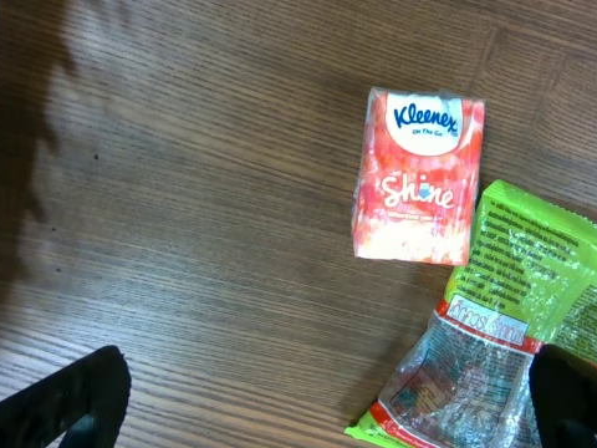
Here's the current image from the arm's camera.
what's the forward distance to the packet located at (423, 131) from the fingertips along the approach axis
No need to be exact.
Answer: ~0.10 m
What is the two-direction offset between the gripper axis and the packet located at (423, 131)? No need to be exact.
Answer: right by 0.04 m and up by 0.03 m
